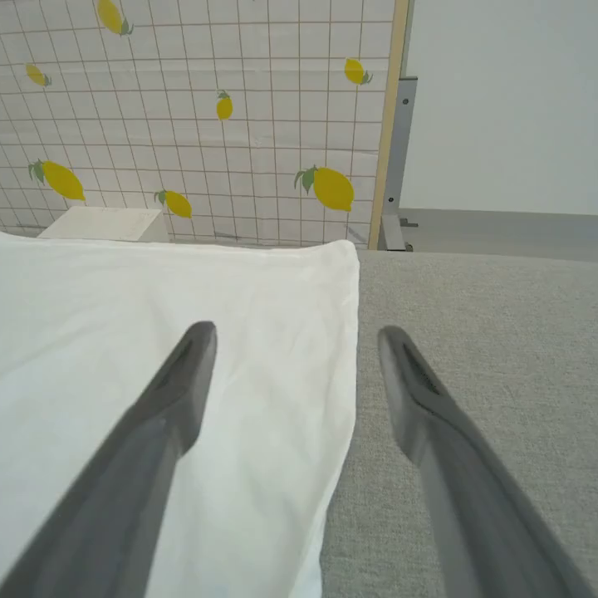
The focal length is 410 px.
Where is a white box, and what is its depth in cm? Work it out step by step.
Position in the image: (87, 223)
Opposite edges: (54, 221), (165, 225)
Apparent size = √((165 − 54)² + (225 − 221)²) = 111 px
Real size ≈ 24.2 cm
Distance from the camera = focal length × real size / apparent size = 410 × 24.2 / 111 = 89.4 cm
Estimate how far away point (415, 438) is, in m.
0.083
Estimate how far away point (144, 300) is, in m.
0.297
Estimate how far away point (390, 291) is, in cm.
30.7
